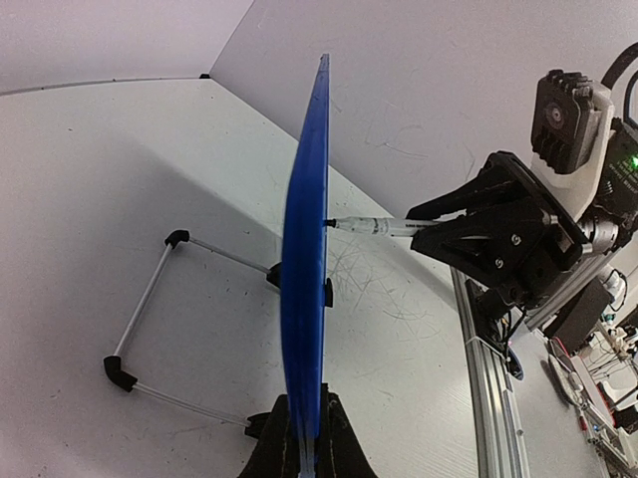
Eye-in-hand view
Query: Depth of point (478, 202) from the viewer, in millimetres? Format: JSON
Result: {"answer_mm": 196}
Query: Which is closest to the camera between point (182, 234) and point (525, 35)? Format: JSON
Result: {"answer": "point (182, 234)"}
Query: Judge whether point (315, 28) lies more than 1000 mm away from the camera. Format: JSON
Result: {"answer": false}
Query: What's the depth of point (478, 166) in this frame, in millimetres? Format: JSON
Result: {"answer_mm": 683}
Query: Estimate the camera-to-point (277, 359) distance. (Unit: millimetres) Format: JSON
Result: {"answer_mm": 270}
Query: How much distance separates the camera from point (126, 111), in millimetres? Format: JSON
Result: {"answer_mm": 410}
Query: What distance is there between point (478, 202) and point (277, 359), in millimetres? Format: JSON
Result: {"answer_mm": 198}
